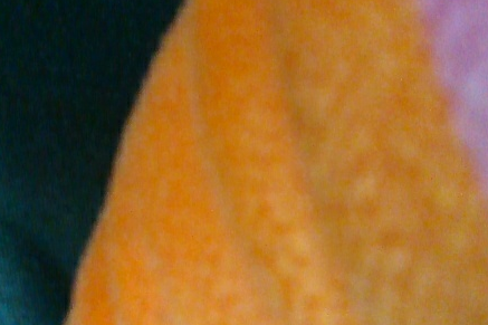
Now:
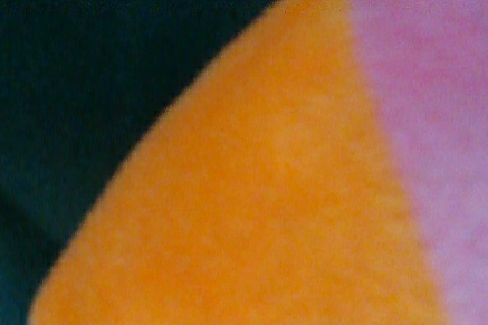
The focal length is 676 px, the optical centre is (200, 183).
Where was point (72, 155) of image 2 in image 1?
[99, 180]
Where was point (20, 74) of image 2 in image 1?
[40, 82]
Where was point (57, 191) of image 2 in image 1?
[81, 222]
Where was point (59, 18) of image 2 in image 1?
[88, 16]
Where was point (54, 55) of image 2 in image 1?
[80, 60]
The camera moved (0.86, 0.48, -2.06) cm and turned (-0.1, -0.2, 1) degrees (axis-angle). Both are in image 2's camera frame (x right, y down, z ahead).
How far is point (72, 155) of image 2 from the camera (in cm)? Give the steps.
Match in image 1: (99, 180)
Lens distortion: small
Corrected for the turn = (99, 180) rotated by (0.1, 0.2, -1) degrees = (101, 181)
Disparity in x = 101 - 72 = 29 px
Pixels from centre = 101 - 200 = -99 px
Depth = (focal length * move right - pixels from centre * move ahead) / disparity = (676 * 0.86 - (-99) * (-2.06)) / 29 = (581.36 - 203.94) / 29 = 377.42 / 29 = 13.0 cm
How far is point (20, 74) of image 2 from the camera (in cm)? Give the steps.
Match in image 1: (40, 82)
Lens distortion: small
Corrected for the turn = (40, 82) rotated by (0.1, 0.2, -1) degrees = (41, 84)
Disparity in x = 41 - 20 = 21 px
Pixels from centre = 41 - 200 = -159 px
Depth = (focal length * move right - pixels from centre * move ahead) / disparity = (676 * 0.86 - (-159) * (-2.06)) / 21 = (581.36 - 327.54) / 21 = 253.82 / 21 = 12.1 cm
